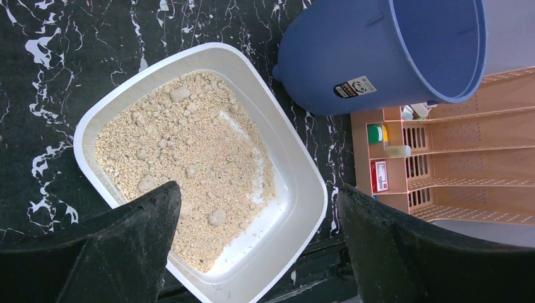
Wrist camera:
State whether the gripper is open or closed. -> Open
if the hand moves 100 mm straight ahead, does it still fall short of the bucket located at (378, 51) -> yes
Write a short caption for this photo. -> A gripper hovers over a white tray of pale granules, beside a blue bin and an orange-brown basket.
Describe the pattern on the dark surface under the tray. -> It is black with irregular white veins, like marble.
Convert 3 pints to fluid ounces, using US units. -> Three US pints are 48 US fluid ounces.
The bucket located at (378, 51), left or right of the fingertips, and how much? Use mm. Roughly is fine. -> 142 mm to the right
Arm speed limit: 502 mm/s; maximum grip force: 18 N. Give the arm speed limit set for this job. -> 502 mm/s
